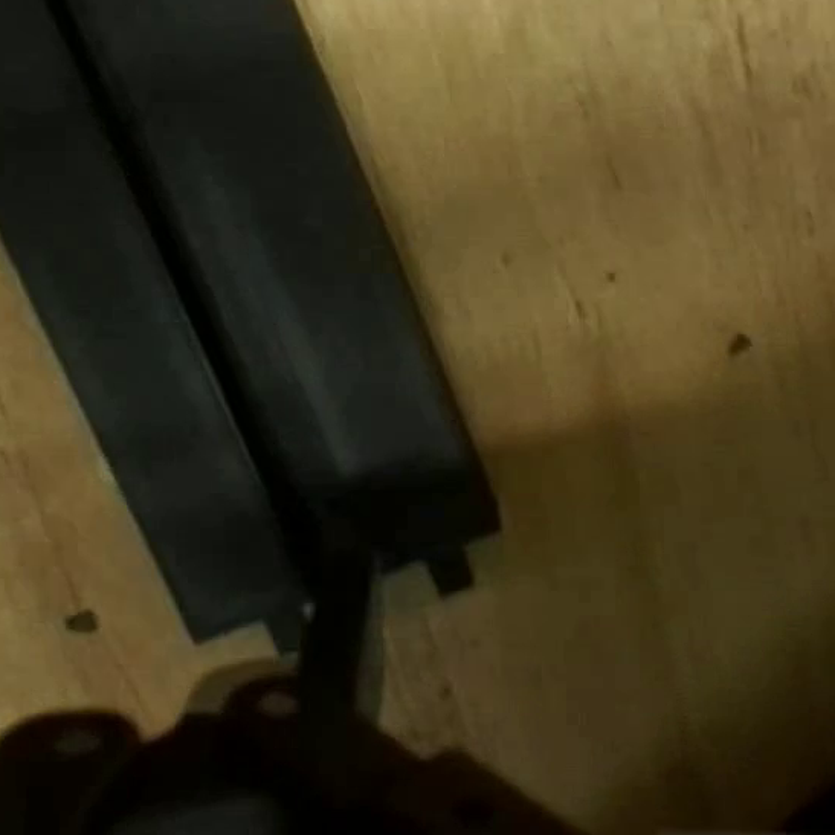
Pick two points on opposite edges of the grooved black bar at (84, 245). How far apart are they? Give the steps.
Physical size ≈ 2.5 cm
Opposite edges: (20, 277), (145, 217)
Size in pixels = sqrt((145 - 20)^2 + (277 - 217)^2) = 139 px
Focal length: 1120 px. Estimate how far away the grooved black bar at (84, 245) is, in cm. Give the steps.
Depth = focal length * physical size / size in pixels = 1120 * 2.5 / 139 = 20.1 cm
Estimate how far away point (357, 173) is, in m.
0.201
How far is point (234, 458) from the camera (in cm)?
20.9
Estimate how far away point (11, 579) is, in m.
0.228
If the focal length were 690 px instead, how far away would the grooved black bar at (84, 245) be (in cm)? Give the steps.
Depth = focal length * physical size / size in pixels = 690 * 2.5 / 139 = 12.4 cm
